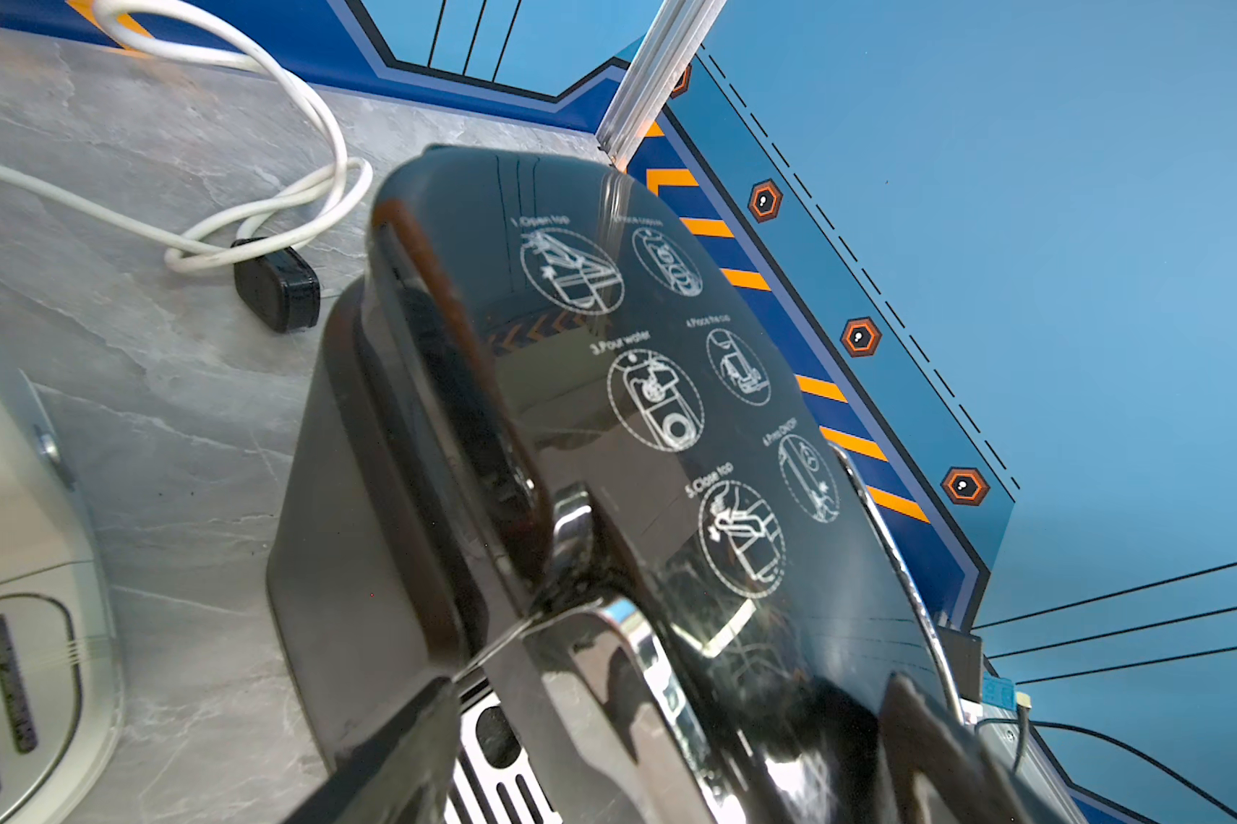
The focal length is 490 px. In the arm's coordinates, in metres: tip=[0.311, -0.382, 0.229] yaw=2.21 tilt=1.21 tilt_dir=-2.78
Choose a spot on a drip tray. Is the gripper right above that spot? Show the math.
Drip tray: pixel (502, 817)
Going straight down, the gripper lands at: (673, 700)
Offset right in the image ≈ 0.045 m, ignoring height (the point only appears left of the landing spot because of the viewpoint)
Offset up in the image ≈ -0.017 m
Image right, in the arm's axes = (cos(yaw), sin(yaw)) = (cos(2.21), sin(2.21)) = (-0.597, 0.803)
Image up, in the arm's axes = (-sin(yaw), cos(yaw)) = (-0.803, -0.597)
Move = offset right × image right + offset up × image up = 0.045 × (-0.597, 0.803) + (-0.017) × (-0.803, -0.597) = (-0.013, 0.046) m
Goal = tip + move = (0.311, -0.382) + (-0.013, 0.046) = (0.298, -0.336) m
Distance to move = √((-0.013)² + 0.046²) = 0.048 m
Lined up (within 0.02 m)? 0.048 ≥ 0.02, so no
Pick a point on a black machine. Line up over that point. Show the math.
Black machine: pixel (569, 474)
Going straight down, the gripper lands at: (673, 700)
Offset right in the image ≈ -0.034 m
Offset up in the image ≈ 0.029 m
Image right, in the arm's axes = (cos(yaw), sin(yaw)) = (cos(2.21), sin(2.21)) = (-0.597, 0.803)
Image up, in the arm's axes = (-sin(yaw), cos(yaw)) = (-0.803, -0.597)
Move = offset right × image right + offset up × image up = -0.034 × (-0.597, 0.803) + 0.029 × (-0.803, -0.597) = (-0.003, -0.045) m
Goal = tip + move = (0.311, -0.382) + (-0.003, -0.045) = (0.308, -0.427) m
Distance to move = √((-0.003)² + (-0.045)²) = 0.045 m
Already lined up (within 0.02 m)? 0.045 ≥ 0.02, so no
